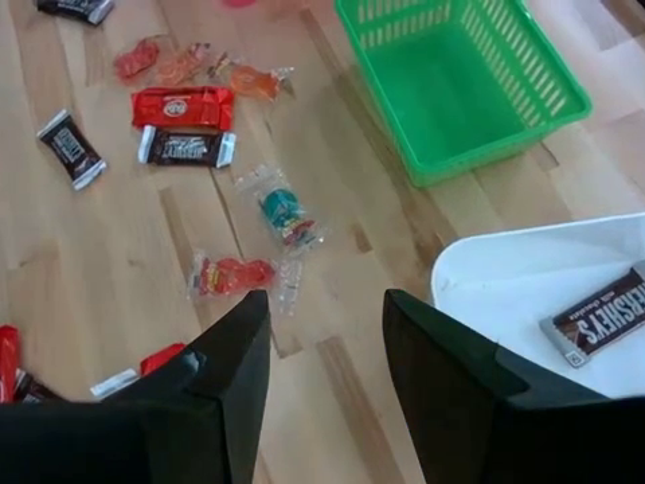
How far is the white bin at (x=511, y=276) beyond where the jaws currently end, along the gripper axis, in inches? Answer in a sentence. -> The approach depth from the fingertips to the white bin at (x=511, y=276) is about 6.2 inches.
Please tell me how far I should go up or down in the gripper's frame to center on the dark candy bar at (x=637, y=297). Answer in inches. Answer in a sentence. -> For the arm to point straight at the dark candy bar at (x=637, y=297), its up/down shift in the tool frame is 2.7 inches down.
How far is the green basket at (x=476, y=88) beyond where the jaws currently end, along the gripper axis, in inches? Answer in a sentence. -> The approach depth from the fingertips to the green basket at (x=476, y=88) is about 9.9 inches.
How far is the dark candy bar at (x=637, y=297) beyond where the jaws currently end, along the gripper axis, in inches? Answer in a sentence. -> The approach depth from the fingertips to the dark candy bar at (x=637, y=297) is about 5.4 inches.
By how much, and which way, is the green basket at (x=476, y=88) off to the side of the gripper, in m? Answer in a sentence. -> Lining my fingers up with the green basket at (x=476, y=88) takes a sideways move of 0.124 meters to the right.
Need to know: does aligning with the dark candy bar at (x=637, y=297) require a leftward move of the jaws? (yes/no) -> no
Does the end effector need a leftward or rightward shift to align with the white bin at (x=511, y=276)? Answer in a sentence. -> The white bin at (x=511, y=276) is positioned to the gripper's right.
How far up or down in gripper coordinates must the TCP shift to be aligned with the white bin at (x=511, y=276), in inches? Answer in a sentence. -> The TCP, moving up or down in the gripper frame to center on the white bin at (x=511, y=276), needs to go 2.5 inches down.
